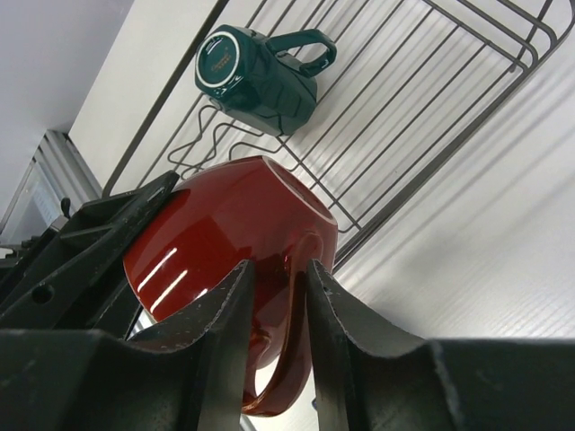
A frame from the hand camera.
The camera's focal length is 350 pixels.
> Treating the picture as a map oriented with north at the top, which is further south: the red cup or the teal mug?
The red cup.
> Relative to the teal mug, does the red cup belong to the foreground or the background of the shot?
The foreground.
